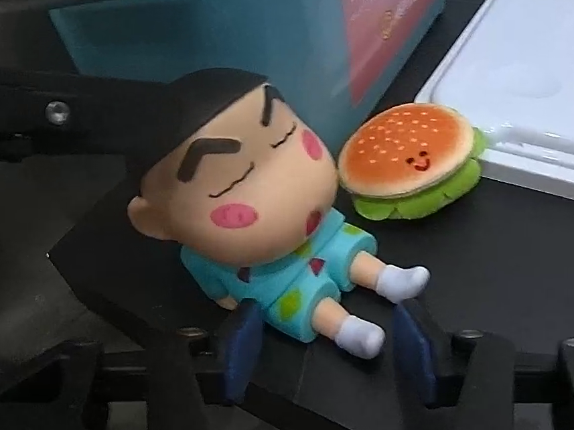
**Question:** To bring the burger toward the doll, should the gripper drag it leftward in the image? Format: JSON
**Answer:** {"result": "yes"}

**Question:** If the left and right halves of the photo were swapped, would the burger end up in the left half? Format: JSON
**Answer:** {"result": "yes"}

